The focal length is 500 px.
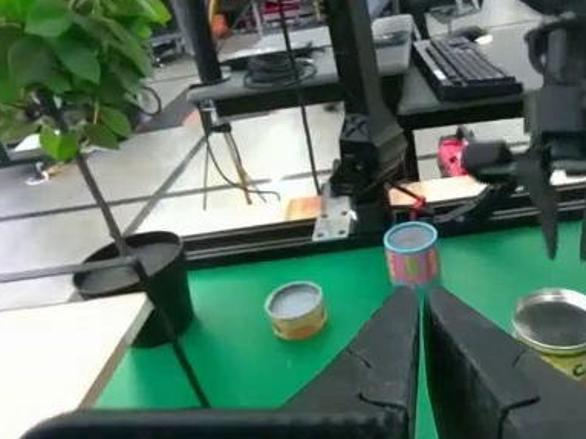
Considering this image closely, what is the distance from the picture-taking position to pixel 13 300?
2.56 m

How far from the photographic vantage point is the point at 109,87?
439mm

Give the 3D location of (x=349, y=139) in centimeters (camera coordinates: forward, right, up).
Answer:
(60.6, 7.1, 9.7)

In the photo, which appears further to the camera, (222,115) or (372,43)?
(222,115)

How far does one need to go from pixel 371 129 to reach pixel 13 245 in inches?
117.87

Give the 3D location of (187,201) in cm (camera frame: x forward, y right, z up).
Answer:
(306.4, -60.3, 10.8)

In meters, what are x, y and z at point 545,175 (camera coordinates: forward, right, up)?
(0.385, 0.210, 0.037)

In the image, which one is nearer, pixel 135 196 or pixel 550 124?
pixel 550 124

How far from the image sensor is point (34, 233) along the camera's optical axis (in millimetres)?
3164

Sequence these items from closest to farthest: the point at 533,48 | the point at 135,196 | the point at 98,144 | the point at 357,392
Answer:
the point at 357,392 → the point at 533,48 → the point at 98,144 → the point at 135,196

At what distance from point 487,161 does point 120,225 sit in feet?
9.22

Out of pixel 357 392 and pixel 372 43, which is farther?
pixel 372 43

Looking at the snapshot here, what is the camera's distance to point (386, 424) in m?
0.04

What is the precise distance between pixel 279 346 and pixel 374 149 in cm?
25.5

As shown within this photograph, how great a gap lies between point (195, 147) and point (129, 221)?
968mm

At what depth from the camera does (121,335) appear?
0.38 meters

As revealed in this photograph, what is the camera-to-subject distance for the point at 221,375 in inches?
20.87

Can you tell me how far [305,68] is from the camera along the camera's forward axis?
1041 millimetres

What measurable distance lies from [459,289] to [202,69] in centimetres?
76.3

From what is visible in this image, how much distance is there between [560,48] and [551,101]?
60mm

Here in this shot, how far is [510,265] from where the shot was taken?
0.56m

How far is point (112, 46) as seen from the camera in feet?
1.40

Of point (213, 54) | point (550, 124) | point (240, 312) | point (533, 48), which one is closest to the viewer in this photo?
point (550, 124)
